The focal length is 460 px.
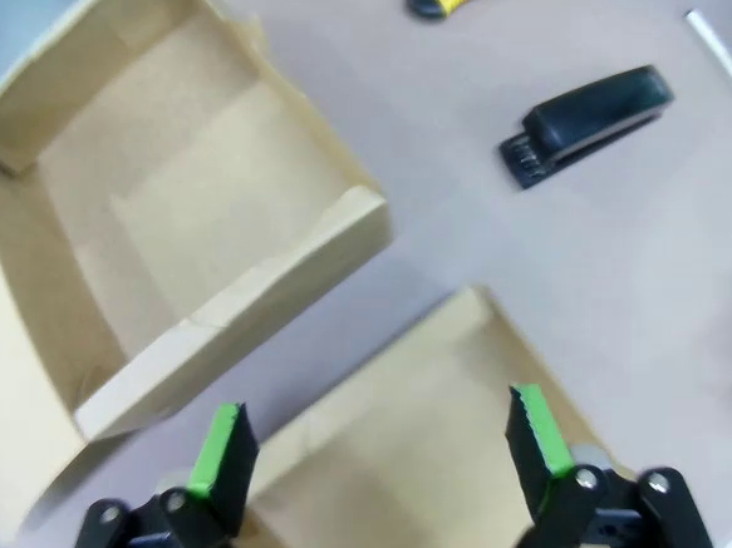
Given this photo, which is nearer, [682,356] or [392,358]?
[392,358]

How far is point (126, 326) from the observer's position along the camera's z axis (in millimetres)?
283

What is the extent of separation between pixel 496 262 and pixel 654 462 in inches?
7.20

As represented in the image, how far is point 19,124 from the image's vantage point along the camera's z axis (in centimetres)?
25.7

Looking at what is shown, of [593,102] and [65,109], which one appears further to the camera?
[65,109]

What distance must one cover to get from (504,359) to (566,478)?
0.18 meters

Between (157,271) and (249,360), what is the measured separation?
8.8 centimetres

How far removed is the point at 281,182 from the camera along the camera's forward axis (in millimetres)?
284

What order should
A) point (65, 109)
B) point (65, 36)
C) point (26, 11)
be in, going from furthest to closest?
point (26, 11) > point (65, 109) > point (65, 36)

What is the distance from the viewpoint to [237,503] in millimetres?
110

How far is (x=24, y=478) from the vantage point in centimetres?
19.4

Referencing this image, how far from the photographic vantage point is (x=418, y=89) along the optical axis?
0.29 meters

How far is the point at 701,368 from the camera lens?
25.6cm

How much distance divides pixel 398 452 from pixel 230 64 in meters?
0.29

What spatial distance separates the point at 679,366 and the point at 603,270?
0.09 m

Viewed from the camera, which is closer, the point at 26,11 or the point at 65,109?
the point at 65,109

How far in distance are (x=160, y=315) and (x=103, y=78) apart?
0.19m

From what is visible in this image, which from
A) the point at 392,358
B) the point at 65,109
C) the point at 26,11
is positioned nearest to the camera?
the point at 392,358

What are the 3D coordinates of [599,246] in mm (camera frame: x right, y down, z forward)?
(152, -19, 270)

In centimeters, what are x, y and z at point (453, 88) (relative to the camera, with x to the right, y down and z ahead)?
(5.9, -12.6, 28.6)

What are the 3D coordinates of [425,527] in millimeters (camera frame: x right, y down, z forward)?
(37, 161, 256)

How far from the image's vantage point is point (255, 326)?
0.764 feet

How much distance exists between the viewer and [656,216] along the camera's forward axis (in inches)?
10.57
